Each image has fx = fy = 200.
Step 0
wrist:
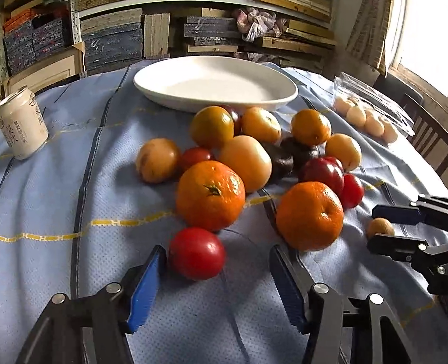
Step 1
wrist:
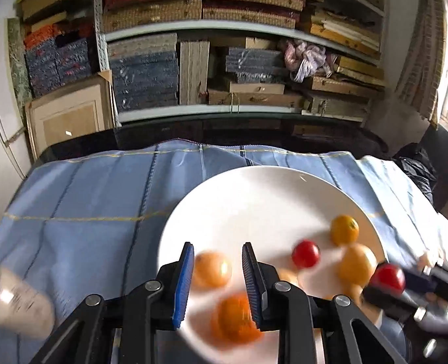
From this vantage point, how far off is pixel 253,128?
1.291 metres
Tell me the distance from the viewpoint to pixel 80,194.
0.274 metres
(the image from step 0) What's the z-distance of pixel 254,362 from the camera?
0.080 metres
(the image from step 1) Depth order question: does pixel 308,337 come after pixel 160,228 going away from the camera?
no
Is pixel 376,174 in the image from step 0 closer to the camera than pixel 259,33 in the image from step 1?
yes
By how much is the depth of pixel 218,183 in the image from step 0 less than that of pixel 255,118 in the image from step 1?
1.131 metres
